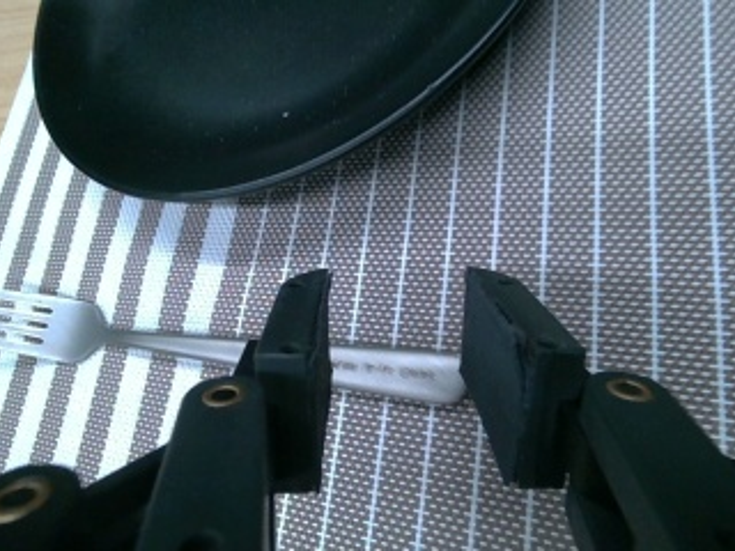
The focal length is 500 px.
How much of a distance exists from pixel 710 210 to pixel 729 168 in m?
0.011

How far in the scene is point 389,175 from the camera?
0.508 ft

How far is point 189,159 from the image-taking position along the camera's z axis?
16.6 centimetres

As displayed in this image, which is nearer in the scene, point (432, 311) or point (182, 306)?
point (432, 311)

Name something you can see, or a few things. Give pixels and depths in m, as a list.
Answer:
- fork (44,324): 0.189 m

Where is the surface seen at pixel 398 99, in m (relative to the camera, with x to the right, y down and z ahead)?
(0.008, -0.047, 0.132)

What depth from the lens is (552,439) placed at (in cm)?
7.4

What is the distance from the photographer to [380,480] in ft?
0.429

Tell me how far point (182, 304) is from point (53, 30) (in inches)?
5.25

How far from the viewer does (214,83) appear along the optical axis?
182mm

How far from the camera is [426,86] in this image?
4.99 inches

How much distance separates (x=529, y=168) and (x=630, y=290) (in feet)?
0.139

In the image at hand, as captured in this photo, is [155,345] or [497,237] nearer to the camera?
[497,237]

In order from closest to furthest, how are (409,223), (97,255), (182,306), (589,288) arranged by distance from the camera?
(589,288), (409,223), (182,306), (97,255)

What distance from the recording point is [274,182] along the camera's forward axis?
135 mm

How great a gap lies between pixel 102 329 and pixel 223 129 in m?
0.084

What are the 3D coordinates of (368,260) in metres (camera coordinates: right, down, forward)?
(0.000, -0.004, 0.150)

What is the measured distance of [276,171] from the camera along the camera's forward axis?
13.7cm
